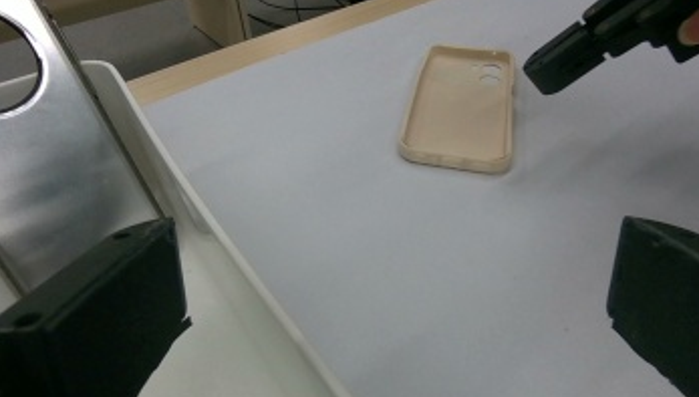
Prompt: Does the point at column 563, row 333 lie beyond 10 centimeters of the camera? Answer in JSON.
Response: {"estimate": true}

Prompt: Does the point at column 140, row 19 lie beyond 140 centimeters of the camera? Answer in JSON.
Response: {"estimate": true}

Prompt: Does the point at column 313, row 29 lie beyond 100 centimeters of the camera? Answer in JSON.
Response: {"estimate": false}

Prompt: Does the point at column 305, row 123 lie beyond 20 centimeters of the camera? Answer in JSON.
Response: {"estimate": true}

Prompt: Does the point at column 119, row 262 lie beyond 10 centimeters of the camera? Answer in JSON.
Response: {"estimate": false}

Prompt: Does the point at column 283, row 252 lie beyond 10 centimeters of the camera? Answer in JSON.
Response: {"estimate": true}

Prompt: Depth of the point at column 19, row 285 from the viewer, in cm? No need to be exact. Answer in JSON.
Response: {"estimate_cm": 23}

